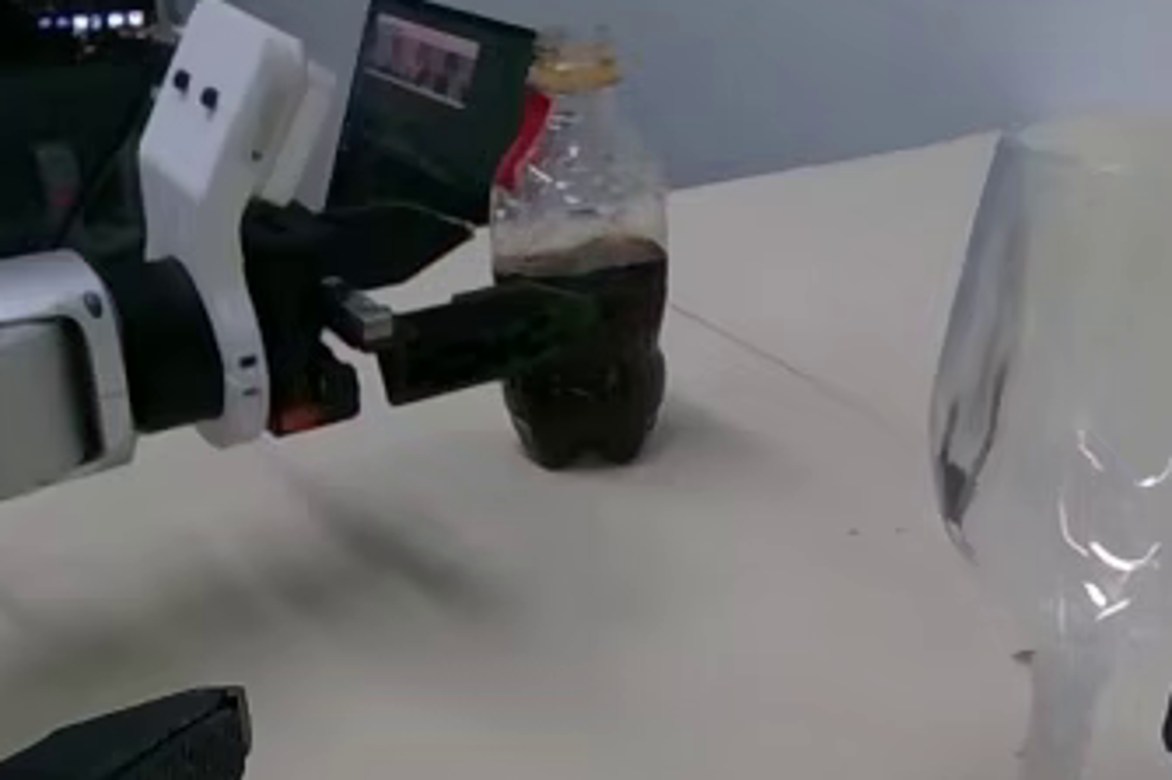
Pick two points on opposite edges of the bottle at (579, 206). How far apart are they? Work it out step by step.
Actual size ~ 14.4 cm
Opposite edges: (579, 43), (579, 459)
Size in pixels = 459 - 43 = 416 px
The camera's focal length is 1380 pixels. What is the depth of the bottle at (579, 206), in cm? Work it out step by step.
Distance = focal length * actual size / size in pixels = 1380 * 14.4 / 416 = 47.8 cm
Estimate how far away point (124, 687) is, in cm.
39.6
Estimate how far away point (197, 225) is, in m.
0.375
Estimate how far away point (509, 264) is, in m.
0.461
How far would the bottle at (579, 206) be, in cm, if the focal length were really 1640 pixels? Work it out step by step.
Distance = focal length * actual size / size in pixels = 1640 * 14.4 / 416 = 56.8 cm
